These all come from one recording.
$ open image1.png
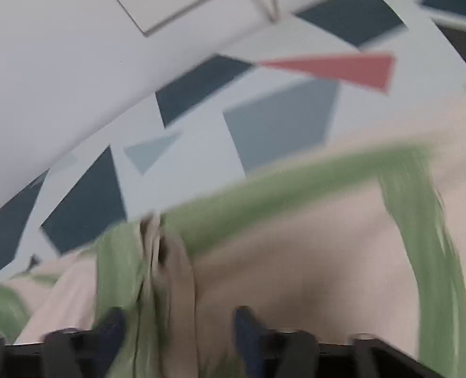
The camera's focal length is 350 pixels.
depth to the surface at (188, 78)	14.4in
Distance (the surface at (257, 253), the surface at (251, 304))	1.2in
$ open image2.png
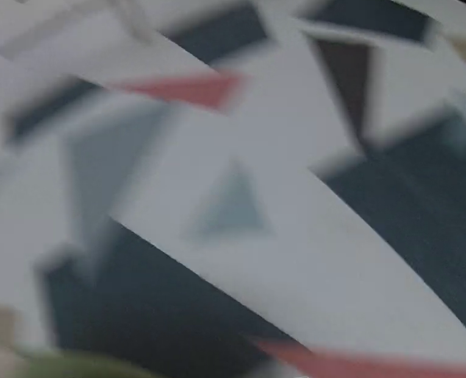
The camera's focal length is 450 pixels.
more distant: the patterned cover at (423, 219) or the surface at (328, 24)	the surface at (328, 24)
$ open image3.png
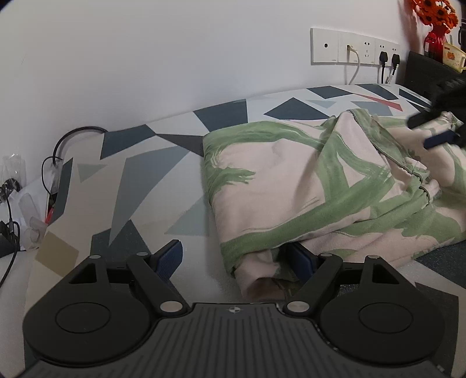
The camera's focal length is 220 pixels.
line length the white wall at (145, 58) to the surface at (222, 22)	6.2in
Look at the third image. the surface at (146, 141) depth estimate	13.2in
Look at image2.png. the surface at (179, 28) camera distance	17.5in
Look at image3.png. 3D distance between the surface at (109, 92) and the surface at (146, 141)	5.2in
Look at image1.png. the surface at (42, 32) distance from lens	11.6in
